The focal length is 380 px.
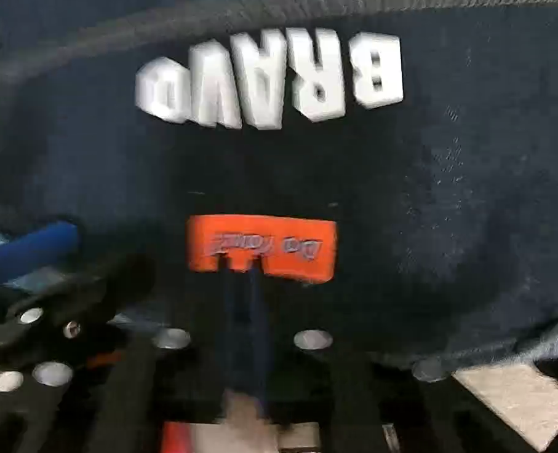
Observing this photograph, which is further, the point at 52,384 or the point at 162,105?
the point at 162,105

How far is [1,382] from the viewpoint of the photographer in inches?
2.37

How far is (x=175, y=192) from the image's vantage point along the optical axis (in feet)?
0.503

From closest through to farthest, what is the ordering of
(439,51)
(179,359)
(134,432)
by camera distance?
(134,432) → (179,359) → (439,51)

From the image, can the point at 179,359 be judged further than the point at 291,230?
No

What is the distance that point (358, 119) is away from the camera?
0.420 ft

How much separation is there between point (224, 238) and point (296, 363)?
0.077 meters

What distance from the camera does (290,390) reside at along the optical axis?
7.5cm

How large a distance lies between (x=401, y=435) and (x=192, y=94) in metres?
0.136

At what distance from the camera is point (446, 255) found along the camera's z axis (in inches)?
5.05

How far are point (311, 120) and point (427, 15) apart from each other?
59 millimetres

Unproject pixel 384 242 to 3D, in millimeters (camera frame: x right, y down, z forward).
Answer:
(38, 6, 134)

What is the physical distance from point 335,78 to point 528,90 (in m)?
0.074

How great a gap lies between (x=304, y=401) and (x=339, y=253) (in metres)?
0.073

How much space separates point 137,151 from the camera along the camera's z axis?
154 mm

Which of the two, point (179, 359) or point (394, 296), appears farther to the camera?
point (394, 296)

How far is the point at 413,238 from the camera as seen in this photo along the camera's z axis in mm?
131

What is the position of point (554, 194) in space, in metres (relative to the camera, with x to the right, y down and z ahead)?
(0.105, -0.007, 0.115)

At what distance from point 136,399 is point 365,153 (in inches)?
4.16

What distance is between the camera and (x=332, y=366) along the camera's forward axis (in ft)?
0.256

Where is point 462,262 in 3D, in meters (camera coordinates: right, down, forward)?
(0.068, 0.015, 0.127)

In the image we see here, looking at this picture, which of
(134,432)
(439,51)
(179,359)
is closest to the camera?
(134,432)

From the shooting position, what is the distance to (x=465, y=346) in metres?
0.133
